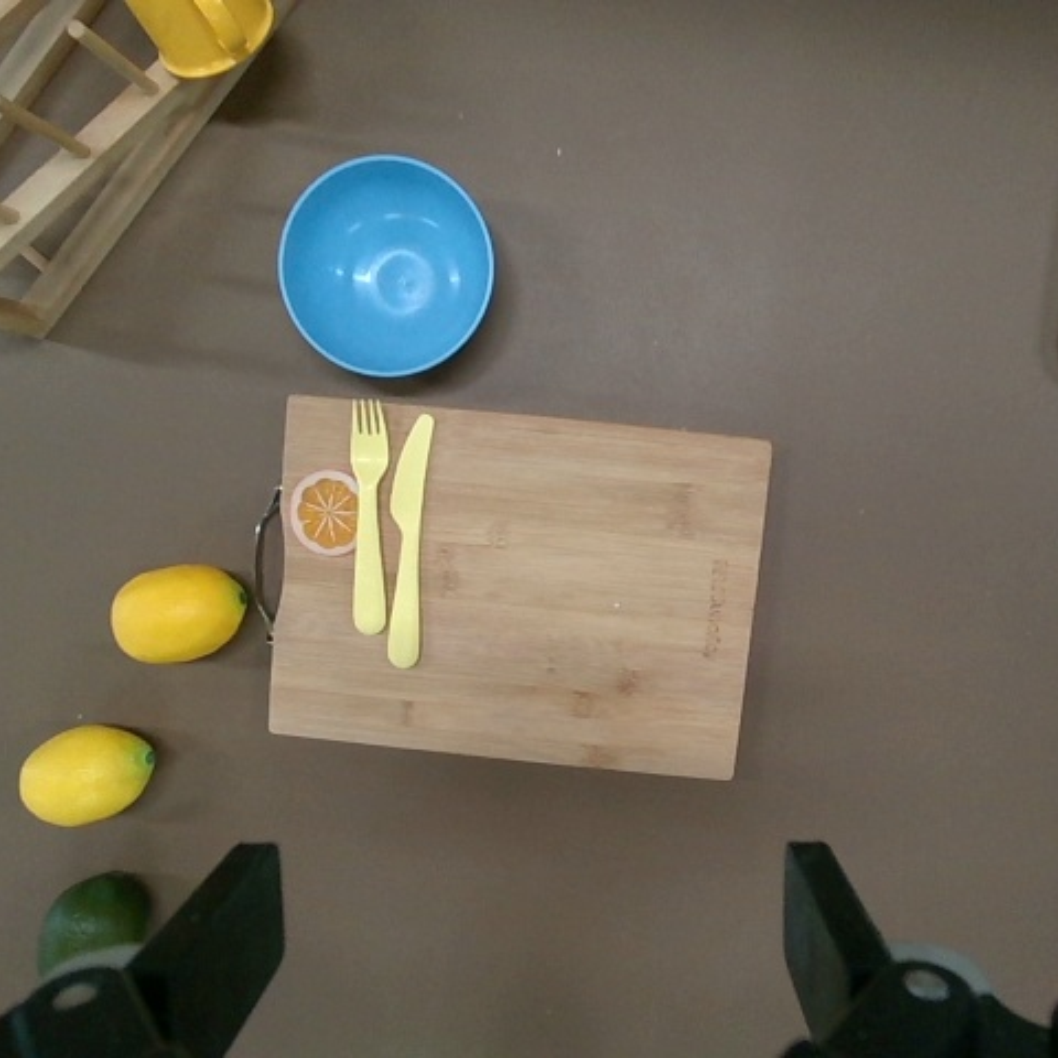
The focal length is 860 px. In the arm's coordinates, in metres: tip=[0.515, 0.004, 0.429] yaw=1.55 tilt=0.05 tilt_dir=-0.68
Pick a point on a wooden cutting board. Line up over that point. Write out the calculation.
Wooden cutting board: at (589, 552)
Going straight down, the gripper lands at: (594, 550)
Offset right in the image ≈ -0.003 m
Offset up in the image ≈ -0.001 m
Image right, in the arm's axes = (cos(yaw), sin(yaw)) = (cos(1.55), sin(1.55)) = (0.021, 1.000)
Image up, in the arm's axes = (-sin(yaw), cos(yaw)) = (-1.000, 0.021)
Move = offset right × image right + offset up × image up = -0.003 × (0.021, 1.000) + (-0.001) × (-1.000, 0.021) = (0.001, -0.003) m
Target = tip + move = (0.515, 0.004) + (0.001, -0.003) = (0.516, 0.001) m
Distance to move = √(0.001² + (-0.003)²) = 0.003 m
Lined up before the move (within 0.02 m)? 0.003 < 0.02, so yes
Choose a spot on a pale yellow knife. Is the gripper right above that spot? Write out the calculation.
Pale yellow knife: at (408, 494)
Going straight down, the gripper lands at: (594, 550)
Offset right in the image ≈ -0.124 m
Offset up in the image ≈ 0.039 m
Image right, in the arm's axes = (cos(yaw), sin(yaw)) = (cos(1.55), sin(1.55)) = (0.021, 1.000)
Image up, in the arm's axes = (-sin(yaw), cos(yaw)) = (-1.000, 0.021)
Move = offset right × image right + offset up × image up = -0.124 × (0.021, 1.000) + 0.039 × (-1.000, 0.021) = (-0.042, -0.123) m
Target = tip + move = (0.515, 0.004) + (-0.042, -0.123) = (0.473, -0.119) m
Distance to move = √((-0.042)² + (-0.123)²) = 0.130 m
Lined up (within 0.02 m)? 0.130 ≥ 0.02, so no
